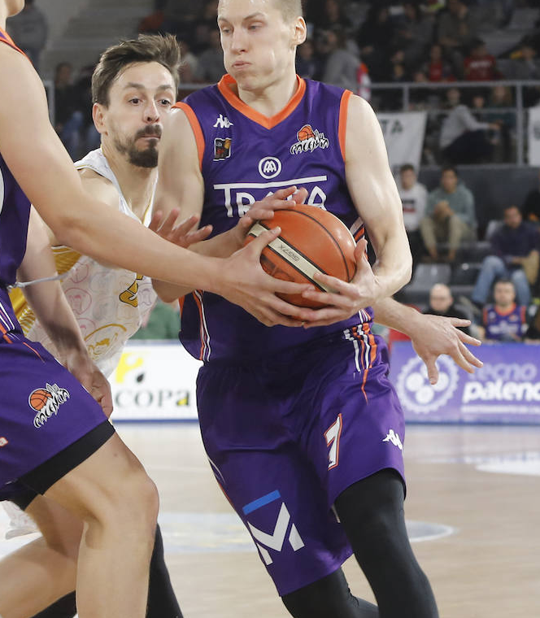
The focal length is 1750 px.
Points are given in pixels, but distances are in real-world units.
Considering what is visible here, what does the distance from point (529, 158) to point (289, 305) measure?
1794 cm

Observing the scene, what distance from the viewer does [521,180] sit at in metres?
22.1

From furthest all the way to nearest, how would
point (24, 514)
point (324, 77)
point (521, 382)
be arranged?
point (324, 77) → point (521, 382) → point (24, 514)

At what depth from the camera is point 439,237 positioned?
21.1m

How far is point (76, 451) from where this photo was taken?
4173 millimetres

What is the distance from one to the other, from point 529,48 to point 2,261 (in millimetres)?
19876

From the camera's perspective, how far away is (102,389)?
4.96 metres

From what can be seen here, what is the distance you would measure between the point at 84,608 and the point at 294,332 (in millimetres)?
1000

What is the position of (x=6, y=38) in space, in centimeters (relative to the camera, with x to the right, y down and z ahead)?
(-66, -68, 437)

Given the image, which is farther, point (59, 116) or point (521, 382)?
point (59, 116)

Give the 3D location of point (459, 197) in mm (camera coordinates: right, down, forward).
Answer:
(2296, -1353, 21310)

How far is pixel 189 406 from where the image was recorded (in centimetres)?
1923

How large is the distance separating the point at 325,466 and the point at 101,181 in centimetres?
129

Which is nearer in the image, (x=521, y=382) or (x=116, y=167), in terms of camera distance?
(x=116, y=167)

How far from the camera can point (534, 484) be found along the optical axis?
12.7m

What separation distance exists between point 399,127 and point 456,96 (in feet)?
4.84

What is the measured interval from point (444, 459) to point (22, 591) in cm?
1035

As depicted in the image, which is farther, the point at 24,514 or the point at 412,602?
the point at 24,514

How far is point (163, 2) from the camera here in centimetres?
2681

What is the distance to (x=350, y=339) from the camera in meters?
4.87

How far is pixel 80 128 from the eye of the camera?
73.3 feet

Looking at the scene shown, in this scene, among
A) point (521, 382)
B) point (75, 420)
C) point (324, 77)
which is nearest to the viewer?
point (75, 420)

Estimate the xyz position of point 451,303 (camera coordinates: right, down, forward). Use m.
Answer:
(1.97, -0.06, 19.05)
